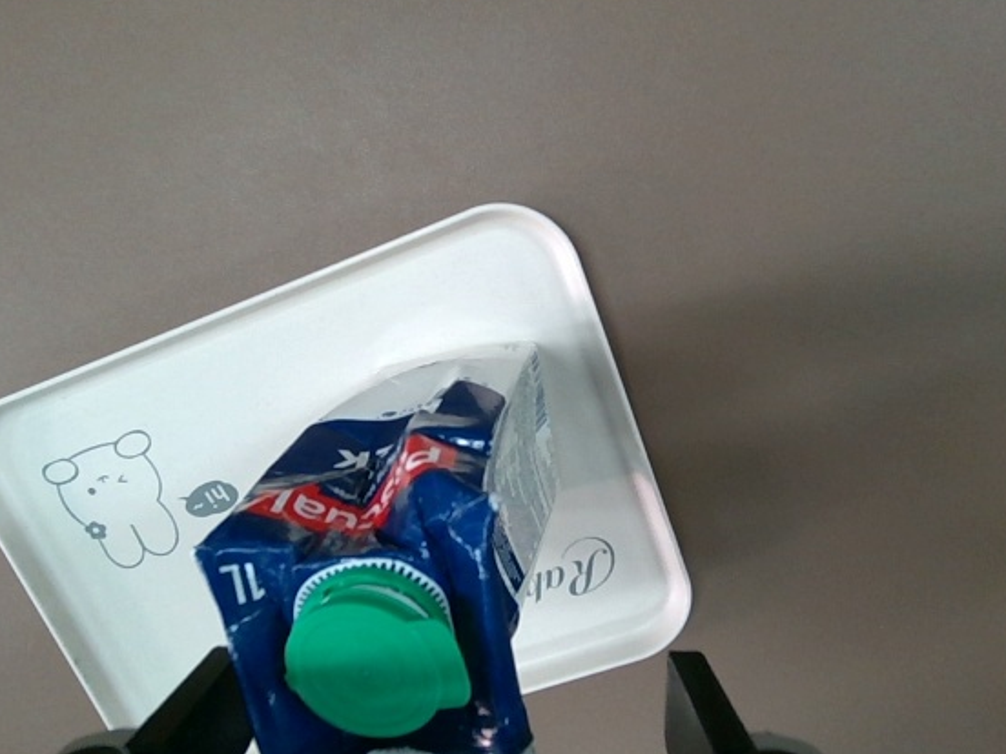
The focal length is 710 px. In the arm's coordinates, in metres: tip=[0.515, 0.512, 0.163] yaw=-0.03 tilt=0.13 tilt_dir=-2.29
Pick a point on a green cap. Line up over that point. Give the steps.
Green cap: at (372, 654)
Going straight down, the gripper lands at: (466, 669)
Gap right in the picture ~ -0.012 m
Gap up in the picture ~ 0.024 m
Picture right, in the arm's axes = (cos(yaw), sin(yaw)) = (cos(-0.03), sin(-0.03)) = (1.000, -0.030)
Picture up, in the arm's axes = (-sin(yaw), cos(yaw)) = (0.030, 1.000)
Move = gap right * picture right + gap up * picture up = -0.012 * (1.000, -0.030) + 0.024 * (0.030, 1.000) = (-0.011, 0.024) m
Target = tip + move = (0.515, 0.512) + (-0.011, 0.024) = (0.504, 0.536) m
Length of the move = sqrt((-0.011)**2 + 0.024**2) = 0.026 m
Lined up already (within 0.02 m)? 0.026 >= 0.02, so no
